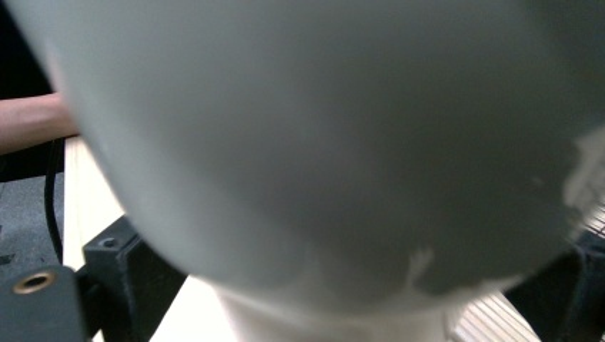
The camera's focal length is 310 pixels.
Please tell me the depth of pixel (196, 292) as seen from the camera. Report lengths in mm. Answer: 199 millimeters
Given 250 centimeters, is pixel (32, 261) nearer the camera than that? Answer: yep
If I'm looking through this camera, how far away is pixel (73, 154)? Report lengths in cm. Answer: 33.8 centimeters
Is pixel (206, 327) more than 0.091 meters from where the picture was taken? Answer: yep
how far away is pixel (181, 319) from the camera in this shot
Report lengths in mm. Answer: 185 millimeters
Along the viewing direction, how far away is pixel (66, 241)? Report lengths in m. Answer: 0.238 meters
